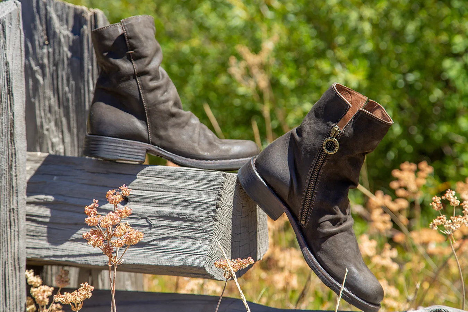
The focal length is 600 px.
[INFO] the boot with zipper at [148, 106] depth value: 94.4 centimeters
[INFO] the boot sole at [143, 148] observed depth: 95.0 centimeters
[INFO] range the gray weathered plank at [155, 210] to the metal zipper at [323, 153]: 27.1 centimeters
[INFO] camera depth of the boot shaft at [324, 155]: 87.3 centimeters
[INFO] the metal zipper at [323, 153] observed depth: 87.3 centimeters
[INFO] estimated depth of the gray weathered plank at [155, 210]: 92.4 centimeters
